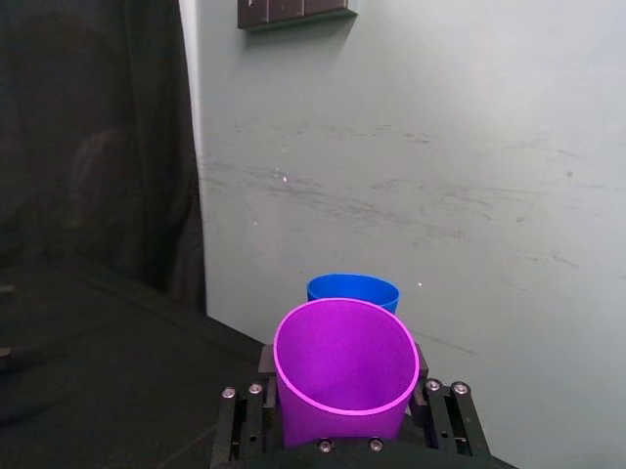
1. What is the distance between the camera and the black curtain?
roughly 31.7 in
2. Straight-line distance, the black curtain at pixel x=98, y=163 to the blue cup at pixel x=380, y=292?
roughly 29.4 in
